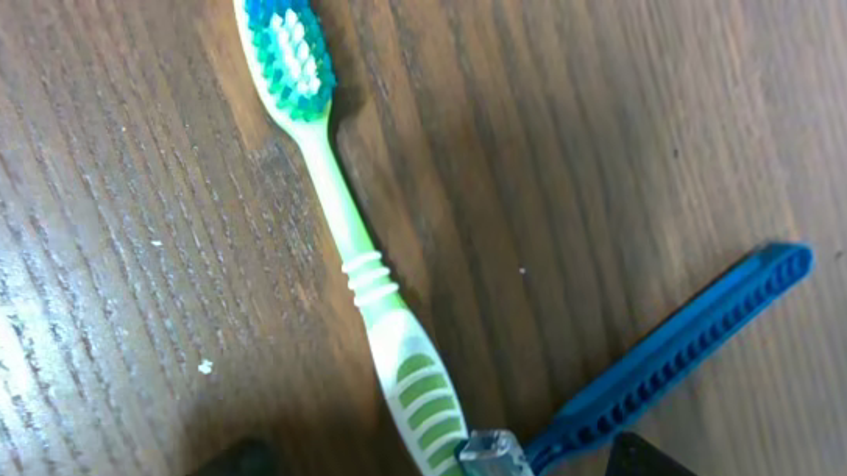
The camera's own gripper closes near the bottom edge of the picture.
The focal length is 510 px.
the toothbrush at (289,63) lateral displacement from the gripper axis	23 mm left
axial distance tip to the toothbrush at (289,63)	24 mm
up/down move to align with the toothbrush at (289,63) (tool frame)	68 mm up
